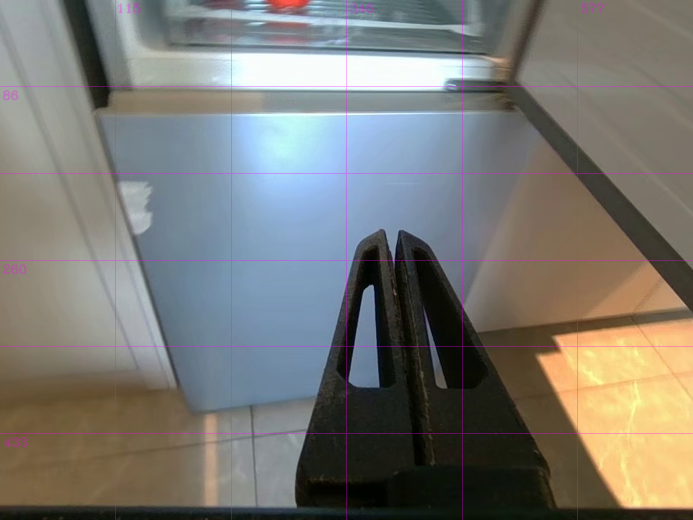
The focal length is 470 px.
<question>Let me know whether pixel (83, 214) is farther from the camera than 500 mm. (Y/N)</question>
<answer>Y.</answer>
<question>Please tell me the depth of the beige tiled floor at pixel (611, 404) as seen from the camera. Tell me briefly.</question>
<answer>Around 1265 mm.</answer>
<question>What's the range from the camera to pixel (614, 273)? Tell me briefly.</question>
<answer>1175 mm.</answer>
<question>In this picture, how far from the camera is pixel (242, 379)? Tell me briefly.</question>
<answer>Close to 1055 mm.</answer>
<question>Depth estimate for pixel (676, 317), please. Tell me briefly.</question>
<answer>Close to 1470 mm.</answer>
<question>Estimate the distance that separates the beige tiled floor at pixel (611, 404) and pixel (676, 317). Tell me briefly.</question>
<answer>Just about 441 mm.</answer>
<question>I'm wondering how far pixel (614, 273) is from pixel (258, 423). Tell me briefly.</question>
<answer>Approximately 967 mm.</answer>
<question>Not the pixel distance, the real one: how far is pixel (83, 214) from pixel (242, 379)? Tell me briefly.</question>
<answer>Approximately 491 mm.</answer>
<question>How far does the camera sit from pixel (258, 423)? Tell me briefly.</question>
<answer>It's about 1135 mm away.</answer>
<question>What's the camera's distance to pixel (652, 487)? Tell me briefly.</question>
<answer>About 1120 mm from the camera.</answer>
